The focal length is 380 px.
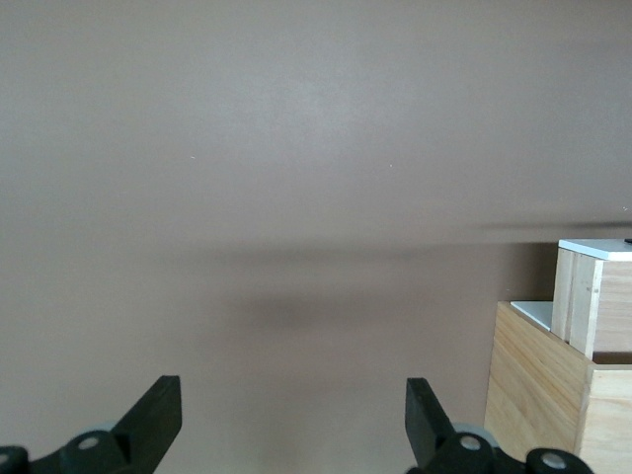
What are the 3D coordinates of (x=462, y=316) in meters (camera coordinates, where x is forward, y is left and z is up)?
(0.590, -0.222, -0.116)

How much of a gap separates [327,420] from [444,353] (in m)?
0.218

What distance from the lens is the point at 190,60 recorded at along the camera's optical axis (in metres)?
0.508

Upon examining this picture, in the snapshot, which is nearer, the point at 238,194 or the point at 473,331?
the point at 238,194

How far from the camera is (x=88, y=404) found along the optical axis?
0.602m

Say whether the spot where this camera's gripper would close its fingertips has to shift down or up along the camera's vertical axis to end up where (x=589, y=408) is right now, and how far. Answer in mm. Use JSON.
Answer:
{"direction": "down", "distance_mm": 110}

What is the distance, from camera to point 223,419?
613 millimetres

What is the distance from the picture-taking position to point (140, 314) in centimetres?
57.6

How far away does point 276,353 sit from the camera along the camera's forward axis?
23.38 inches

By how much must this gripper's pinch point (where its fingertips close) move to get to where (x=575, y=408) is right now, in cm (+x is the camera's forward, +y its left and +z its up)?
(24.6, -28.7, -11.8)

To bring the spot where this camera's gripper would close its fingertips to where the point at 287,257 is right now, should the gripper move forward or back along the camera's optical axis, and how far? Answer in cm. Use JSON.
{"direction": "forward", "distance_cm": 40.0}

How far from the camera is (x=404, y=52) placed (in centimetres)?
51.3

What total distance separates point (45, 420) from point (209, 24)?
0.650 metres

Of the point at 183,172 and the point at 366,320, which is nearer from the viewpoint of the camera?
the point at 183,172

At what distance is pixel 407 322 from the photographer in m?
0.589

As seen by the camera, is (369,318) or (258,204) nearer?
(258,204)

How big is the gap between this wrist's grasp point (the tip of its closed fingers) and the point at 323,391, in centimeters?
47.9

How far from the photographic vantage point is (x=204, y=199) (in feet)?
1.787

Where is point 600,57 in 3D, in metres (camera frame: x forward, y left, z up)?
(0.521, -0.387, 0.252)

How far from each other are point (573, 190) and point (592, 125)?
92mm

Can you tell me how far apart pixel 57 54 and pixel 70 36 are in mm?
30

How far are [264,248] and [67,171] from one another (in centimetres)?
29.4

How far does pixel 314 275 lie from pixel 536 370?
31.9cm

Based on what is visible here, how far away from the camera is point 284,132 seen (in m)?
0.529

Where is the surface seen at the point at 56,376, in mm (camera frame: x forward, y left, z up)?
(592, 409, -211)
